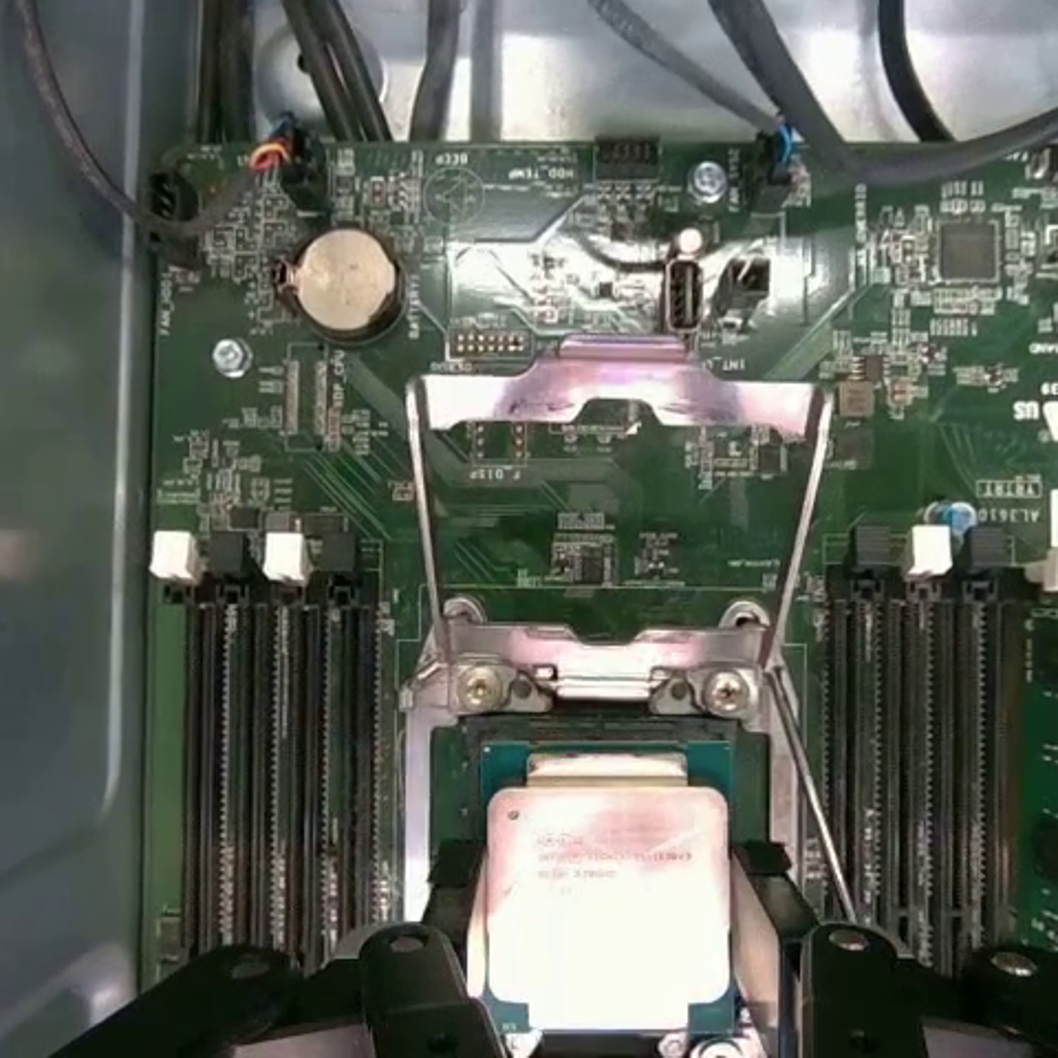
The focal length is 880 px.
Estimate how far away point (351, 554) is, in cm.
16.0
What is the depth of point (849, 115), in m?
0.186
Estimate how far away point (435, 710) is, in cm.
16.8
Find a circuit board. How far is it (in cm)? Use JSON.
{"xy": [1028, 336], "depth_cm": 17.1}
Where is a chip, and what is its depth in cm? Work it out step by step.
Position in the image: (968, 258)
Edges: (937, 251), (997, 251)
Span in pixels = 997 − 937 = 60 px
Actual span ≈ 1.2 cm
Depth = focal length × actual span / span in pixels = 880 × 1.2 / 60 = 17.6 cm
